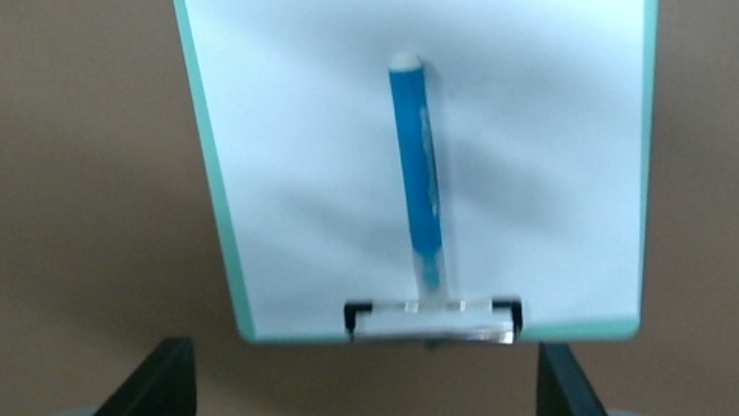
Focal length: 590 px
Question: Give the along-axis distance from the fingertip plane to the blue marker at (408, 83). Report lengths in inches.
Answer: 4.6in ahead.

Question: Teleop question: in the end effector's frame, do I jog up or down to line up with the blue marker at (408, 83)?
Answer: Shift up.

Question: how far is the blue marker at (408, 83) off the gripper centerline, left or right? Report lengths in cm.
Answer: Probably 1.1cm to the right.

